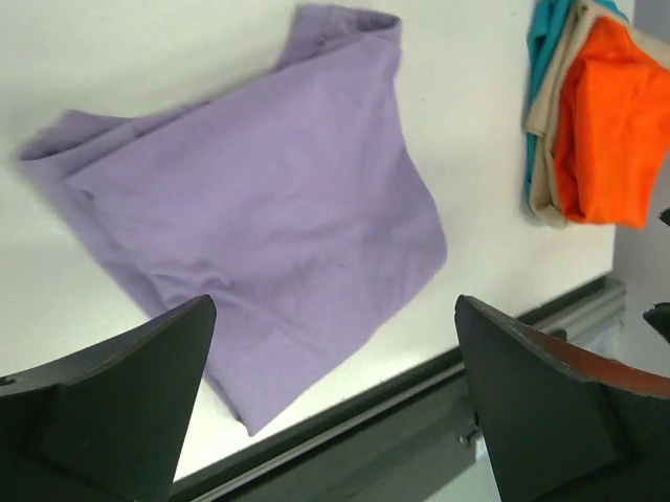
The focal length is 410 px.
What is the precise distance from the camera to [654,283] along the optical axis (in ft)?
2.16

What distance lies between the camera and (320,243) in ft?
1.02

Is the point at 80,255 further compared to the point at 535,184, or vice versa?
the point at 535,184

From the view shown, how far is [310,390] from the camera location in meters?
0.35

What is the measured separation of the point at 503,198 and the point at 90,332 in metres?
0.41

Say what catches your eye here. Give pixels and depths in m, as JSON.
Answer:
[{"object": "teal shirt", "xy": [540, 63], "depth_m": 0.439}]

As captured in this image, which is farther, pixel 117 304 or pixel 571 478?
pixel 117 304

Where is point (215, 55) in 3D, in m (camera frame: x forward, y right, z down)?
(0.260, -0.078, -0.129)

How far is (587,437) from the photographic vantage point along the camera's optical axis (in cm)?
7.1

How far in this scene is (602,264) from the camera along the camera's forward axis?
0.63 metres

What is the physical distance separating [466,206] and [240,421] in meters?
0.29

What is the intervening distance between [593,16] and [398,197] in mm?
284

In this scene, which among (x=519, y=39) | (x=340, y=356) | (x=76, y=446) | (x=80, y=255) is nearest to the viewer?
(x=76, y=446)

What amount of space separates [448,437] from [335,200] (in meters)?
0.32

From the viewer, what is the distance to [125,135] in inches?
9.19

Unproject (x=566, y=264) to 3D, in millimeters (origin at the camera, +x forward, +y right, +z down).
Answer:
(568, 319, 9)

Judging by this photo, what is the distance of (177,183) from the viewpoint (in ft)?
0.78

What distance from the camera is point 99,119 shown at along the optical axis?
231 millimetres
